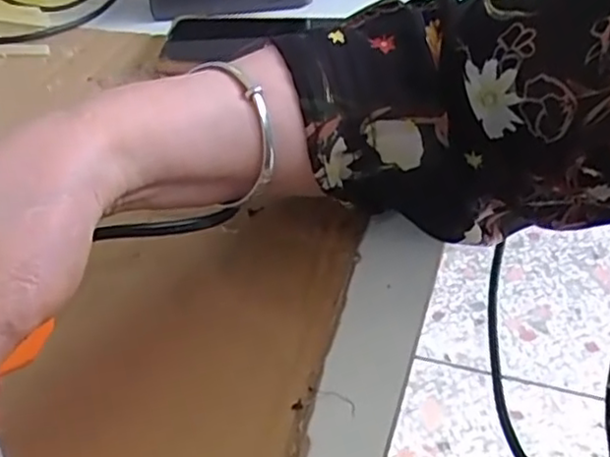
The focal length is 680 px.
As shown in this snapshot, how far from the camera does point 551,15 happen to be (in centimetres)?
27.7

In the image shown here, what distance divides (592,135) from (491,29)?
0.064 m

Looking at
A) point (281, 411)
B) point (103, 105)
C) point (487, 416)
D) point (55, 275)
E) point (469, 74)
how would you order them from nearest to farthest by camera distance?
1. point (55, 275)
2. point (103, 105)
3. point (281, 411)
4. point (469, 74)
5. point (487, 416)

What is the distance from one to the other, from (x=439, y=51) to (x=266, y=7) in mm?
274

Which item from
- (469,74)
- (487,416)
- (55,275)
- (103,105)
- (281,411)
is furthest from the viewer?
(487,416)

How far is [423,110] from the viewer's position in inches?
11.60

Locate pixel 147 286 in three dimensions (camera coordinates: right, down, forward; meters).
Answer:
(-0.071, 0.026, 0.302)

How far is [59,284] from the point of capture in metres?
0.209

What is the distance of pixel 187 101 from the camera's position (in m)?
0.255

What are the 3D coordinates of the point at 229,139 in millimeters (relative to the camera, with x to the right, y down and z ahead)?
(-30, -35, 264)

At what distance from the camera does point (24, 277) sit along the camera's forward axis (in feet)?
0.656

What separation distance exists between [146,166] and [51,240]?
0.050 metres

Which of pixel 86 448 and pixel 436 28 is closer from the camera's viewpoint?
pixel 86 448

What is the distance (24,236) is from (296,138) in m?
0.124

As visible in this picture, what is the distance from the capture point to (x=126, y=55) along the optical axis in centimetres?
47.8

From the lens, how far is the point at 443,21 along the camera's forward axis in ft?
1.023

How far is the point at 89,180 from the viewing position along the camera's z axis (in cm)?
22.0

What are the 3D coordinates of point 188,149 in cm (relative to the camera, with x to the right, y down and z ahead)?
(-4.4, -3.0, 25.5)

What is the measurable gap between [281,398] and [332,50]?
0.150m

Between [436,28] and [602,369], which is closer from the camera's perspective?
[436,28]

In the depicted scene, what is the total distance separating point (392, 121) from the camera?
29.3cm

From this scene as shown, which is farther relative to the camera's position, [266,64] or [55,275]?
[266,64]

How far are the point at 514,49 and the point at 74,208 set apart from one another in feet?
0.612
